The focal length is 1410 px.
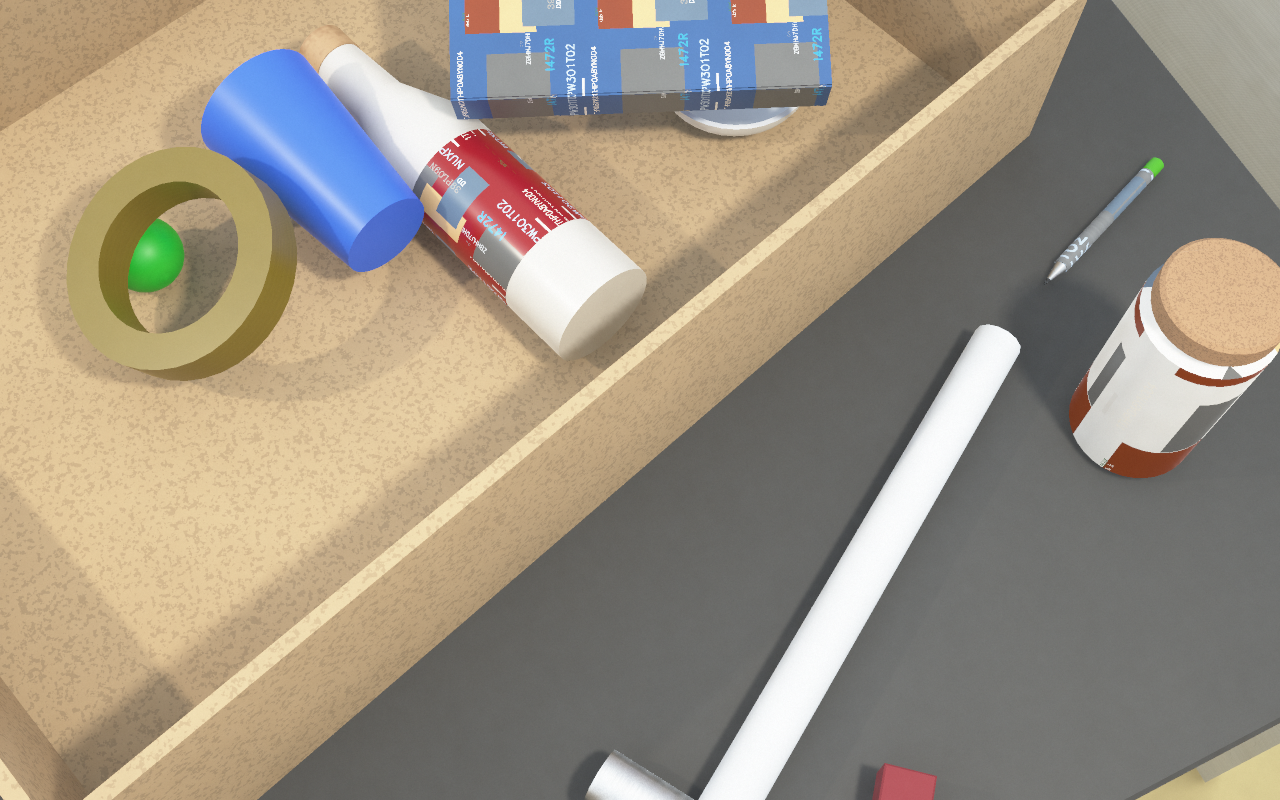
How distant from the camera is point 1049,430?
72.2cm

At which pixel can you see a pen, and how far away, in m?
(1105, 218), 0.769 m

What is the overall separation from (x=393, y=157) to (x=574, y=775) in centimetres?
32.2

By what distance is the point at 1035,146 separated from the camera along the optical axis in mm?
799

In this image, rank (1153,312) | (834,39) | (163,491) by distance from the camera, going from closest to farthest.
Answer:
(1153,312) → (163,491) → (834,39)

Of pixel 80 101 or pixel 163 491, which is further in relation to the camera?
pixel 80 101

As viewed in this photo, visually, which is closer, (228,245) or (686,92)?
(686,92)

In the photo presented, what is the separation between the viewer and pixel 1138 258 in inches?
30.22

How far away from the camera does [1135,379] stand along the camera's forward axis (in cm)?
63.9

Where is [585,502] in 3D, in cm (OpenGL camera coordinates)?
(-2.6, -4.9, -68.2)

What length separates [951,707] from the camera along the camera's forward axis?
2.161 feet

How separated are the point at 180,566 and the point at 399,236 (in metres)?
0.195

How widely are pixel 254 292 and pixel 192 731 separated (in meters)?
0.219

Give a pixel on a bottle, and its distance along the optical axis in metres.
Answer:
(488,204), 0.705 metres

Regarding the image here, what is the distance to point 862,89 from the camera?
81.2 cm

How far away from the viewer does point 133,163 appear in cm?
69.4

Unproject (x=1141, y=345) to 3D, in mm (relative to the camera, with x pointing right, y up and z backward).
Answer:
(221, 24, -623)

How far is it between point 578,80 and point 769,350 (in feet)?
0.547

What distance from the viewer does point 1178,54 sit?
3.495 ft
